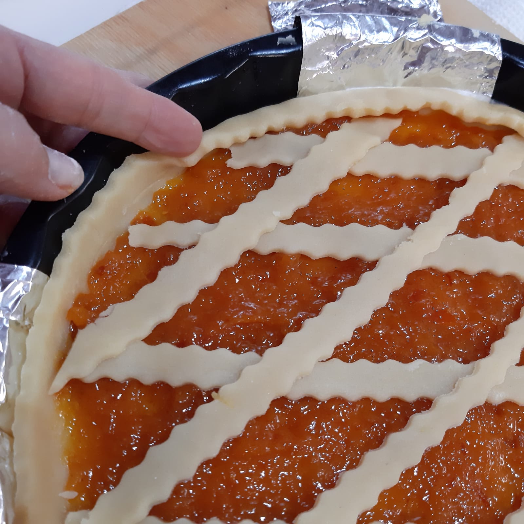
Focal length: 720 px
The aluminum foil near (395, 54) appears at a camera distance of 228 millimetres.
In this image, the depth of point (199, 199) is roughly 223 millimetres.
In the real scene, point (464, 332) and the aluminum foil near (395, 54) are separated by 90 millimetres, point to point.
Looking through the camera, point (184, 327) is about 207 millimetres away.
